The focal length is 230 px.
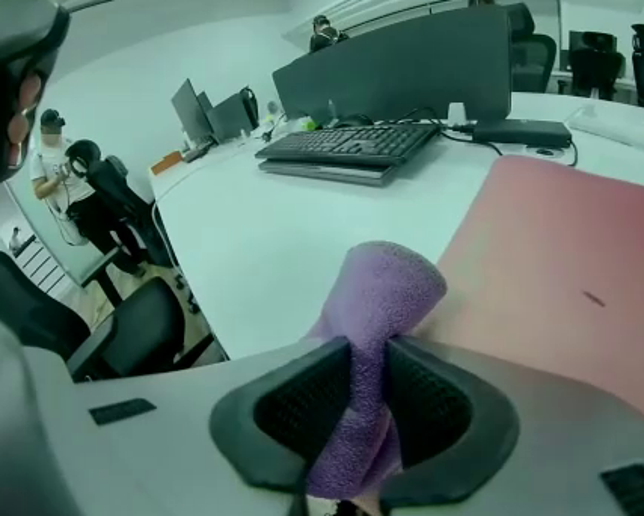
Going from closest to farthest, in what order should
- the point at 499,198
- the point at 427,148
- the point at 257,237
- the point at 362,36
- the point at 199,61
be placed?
the point at 499,198 < the point at 257,237 < the point at 427,148 < the point at 362,36 < the point at 199,61

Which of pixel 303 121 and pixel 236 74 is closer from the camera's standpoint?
pixel 303 121

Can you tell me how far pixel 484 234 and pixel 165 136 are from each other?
3.917 m

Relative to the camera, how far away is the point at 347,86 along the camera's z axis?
1.762 ft

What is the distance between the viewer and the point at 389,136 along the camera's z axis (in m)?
0.323

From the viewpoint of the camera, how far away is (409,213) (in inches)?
9.57

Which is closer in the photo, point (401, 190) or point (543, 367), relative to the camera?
point (543, 367)

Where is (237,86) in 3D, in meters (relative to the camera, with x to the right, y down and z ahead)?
(-1.524, -2.719, 3.123)

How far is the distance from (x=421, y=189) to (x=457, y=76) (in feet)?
1.050

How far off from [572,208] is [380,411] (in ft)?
0.868

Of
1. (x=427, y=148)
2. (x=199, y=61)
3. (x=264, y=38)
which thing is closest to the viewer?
(x=427, y=148)

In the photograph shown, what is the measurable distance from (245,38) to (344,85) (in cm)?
414.2

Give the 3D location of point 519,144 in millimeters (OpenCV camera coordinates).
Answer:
(339, -193, 269)

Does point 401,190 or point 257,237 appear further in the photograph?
point 257,237

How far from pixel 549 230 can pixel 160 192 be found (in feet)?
3.814

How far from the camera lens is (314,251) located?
0.253 metres

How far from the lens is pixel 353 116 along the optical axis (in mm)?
474

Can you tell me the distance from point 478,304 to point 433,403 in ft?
0.335

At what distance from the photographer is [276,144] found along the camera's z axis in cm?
54.7

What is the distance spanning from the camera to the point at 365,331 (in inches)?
4.10

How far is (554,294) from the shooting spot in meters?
0.114

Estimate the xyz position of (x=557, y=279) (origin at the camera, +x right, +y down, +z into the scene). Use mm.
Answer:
(176, 25, 119)

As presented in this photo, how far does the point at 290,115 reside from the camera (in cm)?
80.6
